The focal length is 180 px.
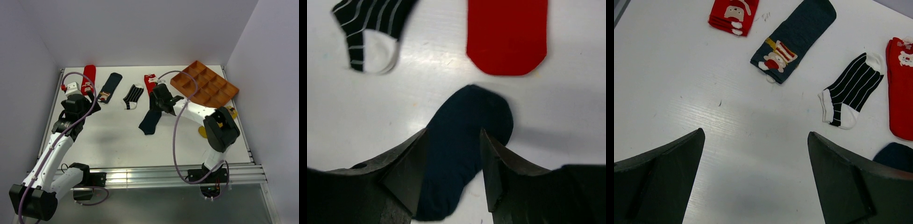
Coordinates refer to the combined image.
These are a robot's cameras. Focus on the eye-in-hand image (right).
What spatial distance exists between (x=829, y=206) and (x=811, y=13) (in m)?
0.418

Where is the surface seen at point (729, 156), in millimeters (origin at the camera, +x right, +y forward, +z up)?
(-59, 326, -77)

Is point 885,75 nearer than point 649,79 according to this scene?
No

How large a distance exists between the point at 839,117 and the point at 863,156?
0.322ft

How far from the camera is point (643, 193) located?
76 mm

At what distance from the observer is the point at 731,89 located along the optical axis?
1.142ft

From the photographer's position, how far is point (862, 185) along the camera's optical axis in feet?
0.223

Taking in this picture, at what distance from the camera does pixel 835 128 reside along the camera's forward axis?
1.238ft

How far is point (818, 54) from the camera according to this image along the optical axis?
15.82 inches

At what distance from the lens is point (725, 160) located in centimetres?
32.4

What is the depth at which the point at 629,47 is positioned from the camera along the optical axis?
32.5 cm

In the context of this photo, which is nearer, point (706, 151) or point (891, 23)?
point (706, 151)

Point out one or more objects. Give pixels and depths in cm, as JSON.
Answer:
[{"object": "red sock", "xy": [732, 13], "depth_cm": 36.5}, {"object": "navy patch sock", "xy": [794, 39], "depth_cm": 38.2}, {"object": "striped sock", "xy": [852, 90], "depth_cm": 39.1}]

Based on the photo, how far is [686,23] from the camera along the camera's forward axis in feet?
1.160

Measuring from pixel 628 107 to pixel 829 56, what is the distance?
16.06 inches

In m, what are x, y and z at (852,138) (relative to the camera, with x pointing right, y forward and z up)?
(0.188, 0.382, -0.053)

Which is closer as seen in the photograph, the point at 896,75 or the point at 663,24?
the point at 663,24

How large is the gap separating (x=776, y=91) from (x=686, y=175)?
0.274 metres
